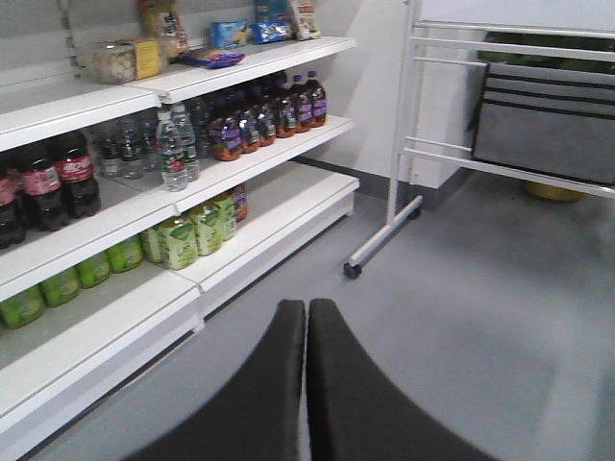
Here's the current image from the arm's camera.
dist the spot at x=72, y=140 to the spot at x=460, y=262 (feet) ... 4.3
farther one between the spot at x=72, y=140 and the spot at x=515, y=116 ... spot at x=515, y=116
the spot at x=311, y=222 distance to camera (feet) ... 6.0
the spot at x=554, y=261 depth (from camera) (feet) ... 5.6
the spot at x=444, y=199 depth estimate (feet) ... 6.9
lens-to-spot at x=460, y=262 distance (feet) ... 5.7
